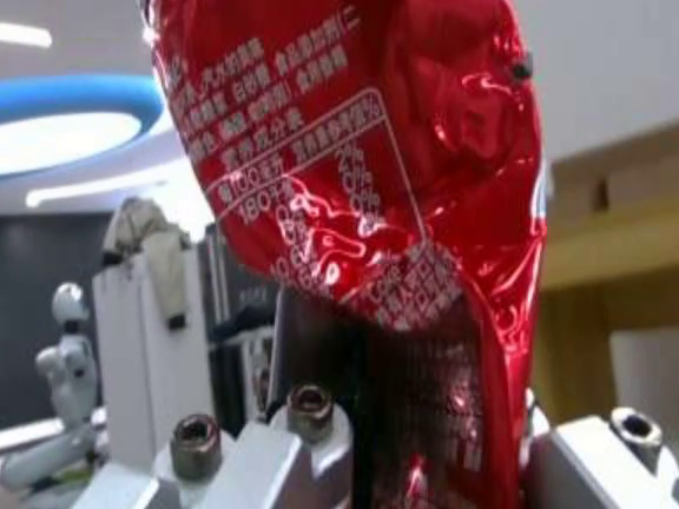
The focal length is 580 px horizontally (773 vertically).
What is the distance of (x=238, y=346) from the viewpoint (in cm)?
260.5

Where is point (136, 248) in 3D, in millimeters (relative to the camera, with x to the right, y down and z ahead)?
(-783, -19, 2183)

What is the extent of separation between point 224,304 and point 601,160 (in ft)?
9.07

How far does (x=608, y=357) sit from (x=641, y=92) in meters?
0.52

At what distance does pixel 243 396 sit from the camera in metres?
2.57

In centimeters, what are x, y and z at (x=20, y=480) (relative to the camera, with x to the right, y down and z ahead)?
(-161.1, 85.6, 281.2)

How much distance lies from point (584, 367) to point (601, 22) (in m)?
0.69

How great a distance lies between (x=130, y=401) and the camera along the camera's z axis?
224.8 centimetres

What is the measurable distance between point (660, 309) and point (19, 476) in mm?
2870

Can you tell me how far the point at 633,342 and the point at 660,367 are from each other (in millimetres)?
79

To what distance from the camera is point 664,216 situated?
1071mm

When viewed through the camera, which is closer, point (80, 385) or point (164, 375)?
point (164, 375)

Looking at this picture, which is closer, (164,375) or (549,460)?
(549,460)

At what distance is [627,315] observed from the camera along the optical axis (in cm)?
149.4

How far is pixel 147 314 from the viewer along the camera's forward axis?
216.3 cm

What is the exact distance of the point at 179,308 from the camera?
7.276 feet

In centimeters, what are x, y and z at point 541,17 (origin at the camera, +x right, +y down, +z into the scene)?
(58.0, -51.3, 167.8)

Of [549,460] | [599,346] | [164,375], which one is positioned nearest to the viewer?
[549,460]

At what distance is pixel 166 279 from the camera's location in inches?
86.68

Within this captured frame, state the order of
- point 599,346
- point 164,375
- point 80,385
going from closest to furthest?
point 599,346 < point 164,375 < point 80,385

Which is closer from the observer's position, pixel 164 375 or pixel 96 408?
pixel 164 375

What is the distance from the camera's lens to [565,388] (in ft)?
4.53

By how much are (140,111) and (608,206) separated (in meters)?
4.30
